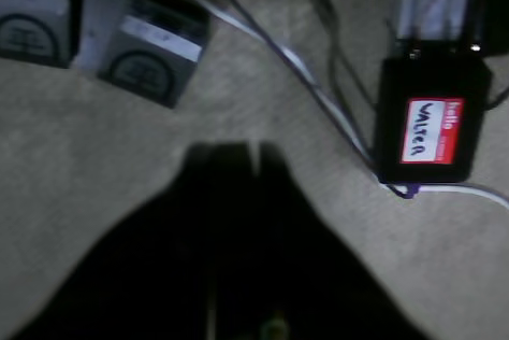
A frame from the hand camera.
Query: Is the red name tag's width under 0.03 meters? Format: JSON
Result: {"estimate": false}
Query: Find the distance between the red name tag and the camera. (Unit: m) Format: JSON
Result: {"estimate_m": 0.574}
